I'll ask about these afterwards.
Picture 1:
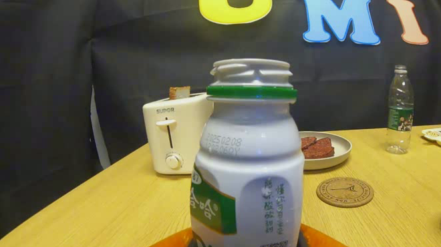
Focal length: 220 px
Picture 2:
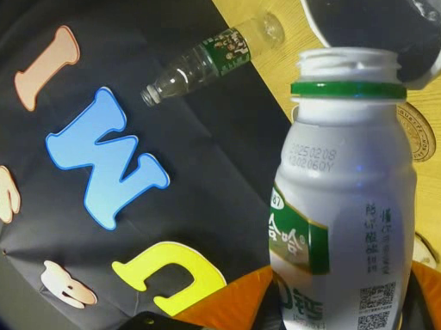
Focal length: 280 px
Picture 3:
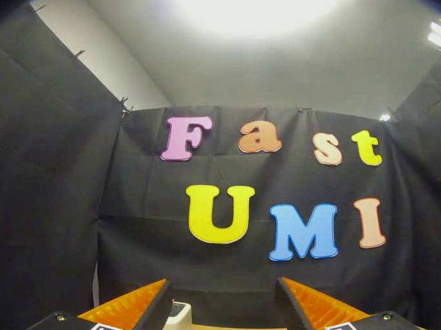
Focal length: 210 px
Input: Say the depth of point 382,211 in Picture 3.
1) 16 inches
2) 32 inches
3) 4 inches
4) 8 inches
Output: 2
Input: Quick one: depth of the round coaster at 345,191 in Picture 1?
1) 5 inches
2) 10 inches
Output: 2
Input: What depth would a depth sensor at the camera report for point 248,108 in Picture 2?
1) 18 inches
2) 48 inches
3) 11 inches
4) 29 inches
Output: 4
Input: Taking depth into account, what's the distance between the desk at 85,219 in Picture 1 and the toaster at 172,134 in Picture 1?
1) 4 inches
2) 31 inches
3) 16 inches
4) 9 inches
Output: 4
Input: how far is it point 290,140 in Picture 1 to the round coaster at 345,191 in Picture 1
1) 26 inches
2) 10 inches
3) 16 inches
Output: 2
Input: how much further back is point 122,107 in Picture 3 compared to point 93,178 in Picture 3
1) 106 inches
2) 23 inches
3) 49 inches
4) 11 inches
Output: 4
